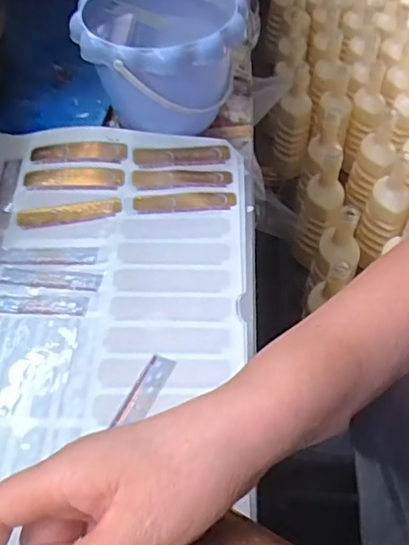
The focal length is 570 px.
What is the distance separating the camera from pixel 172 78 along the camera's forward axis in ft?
1.580

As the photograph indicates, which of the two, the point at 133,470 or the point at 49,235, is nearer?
the point at 133,470

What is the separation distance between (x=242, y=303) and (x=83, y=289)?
128 mm

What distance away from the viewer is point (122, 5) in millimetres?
555

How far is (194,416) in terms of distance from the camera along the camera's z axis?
0.808 feet

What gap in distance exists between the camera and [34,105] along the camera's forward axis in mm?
605

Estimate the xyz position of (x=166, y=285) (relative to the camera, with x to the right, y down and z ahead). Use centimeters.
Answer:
(-3.1, 1.1, 45.7)

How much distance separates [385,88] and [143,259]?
3.636 ft

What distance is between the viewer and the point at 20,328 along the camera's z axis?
436 millimetres

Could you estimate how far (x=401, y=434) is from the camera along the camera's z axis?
9.94 inches

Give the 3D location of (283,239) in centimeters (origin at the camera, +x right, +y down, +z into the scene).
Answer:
(15.3, -6.3, 110.8)

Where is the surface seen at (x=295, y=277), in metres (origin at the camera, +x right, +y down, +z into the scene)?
(0.184, 0.010, 1.147)

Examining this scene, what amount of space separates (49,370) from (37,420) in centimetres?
3.9

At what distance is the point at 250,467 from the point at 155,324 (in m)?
0.206

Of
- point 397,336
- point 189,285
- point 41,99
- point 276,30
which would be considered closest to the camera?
point 397,336

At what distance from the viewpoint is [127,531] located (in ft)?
0.727

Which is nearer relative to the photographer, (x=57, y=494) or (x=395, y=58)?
(x=57, y=494)

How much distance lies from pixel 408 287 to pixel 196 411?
14.0 cm

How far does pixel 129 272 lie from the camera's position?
0.466m

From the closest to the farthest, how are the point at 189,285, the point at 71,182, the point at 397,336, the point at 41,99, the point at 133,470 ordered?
the point at 133,470
the point at 397,336
the point at 189,285
the point at 71,182
the point at 41,99

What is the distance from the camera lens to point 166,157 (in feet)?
1.796

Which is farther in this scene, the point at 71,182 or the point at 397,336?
the point at 71,182

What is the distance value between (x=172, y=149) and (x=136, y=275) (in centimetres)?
15.2
